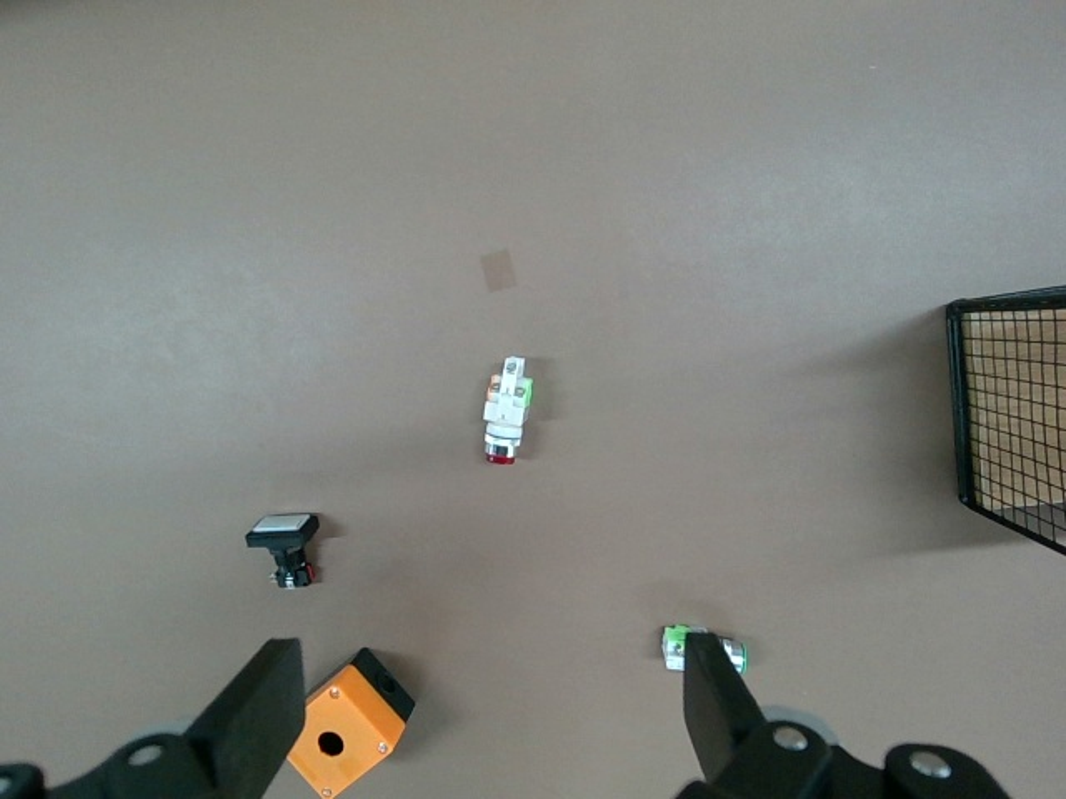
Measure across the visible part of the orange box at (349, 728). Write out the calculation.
Real span ≈ 7.7 cm
Endpoints: (316, 689), (378, 763)
Apparent span = √((378 − 316)² + (763 − 689)²) = 97 px
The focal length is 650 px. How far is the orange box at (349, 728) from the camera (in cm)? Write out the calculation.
Distance from the camera = focal length × real span / apparent span = 650 × 7.7 / 97 = 51.6 cm
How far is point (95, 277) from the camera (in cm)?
54.6
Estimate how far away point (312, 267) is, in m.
0.526
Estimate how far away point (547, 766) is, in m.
0.568
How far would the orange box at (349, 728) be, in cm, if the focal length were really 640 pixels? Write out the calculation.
Distance from the camera = focal length × real span / apparent span = 640 × 7.7 / 97 = 50.8 cm
